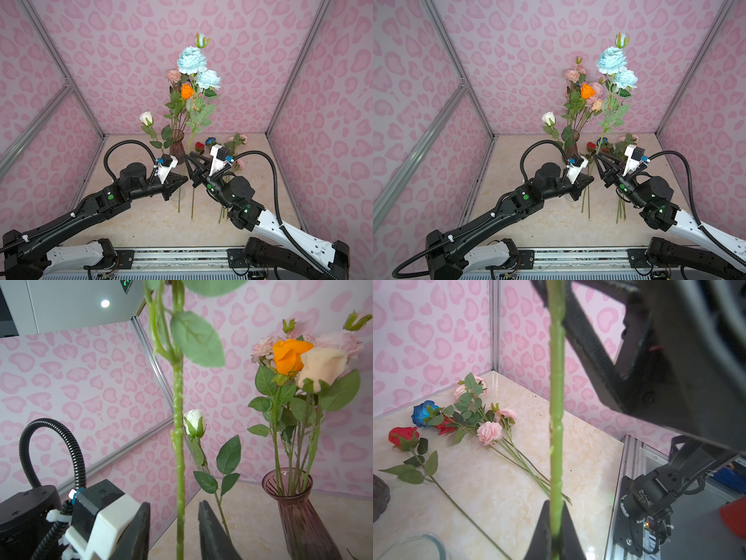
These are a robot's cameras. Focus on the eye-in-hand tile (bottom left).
The camera sees the vase at pixel (299, 510) at a depth of 14.0 inches.
Looking through the camera, point (263, 361) is about 15.7 inches away.
Of point (323, 548) and point (348, 467), the more distant from the viewpoint is point (348, 467).
The photo places point (306, 422) at a depth of 10.8 inches.
For point (75, 395) versus point (11, 520), the deeper object is point (75, 395).
Relative to the camera, point (319, 529) sits at a depth of 14.2 inches.
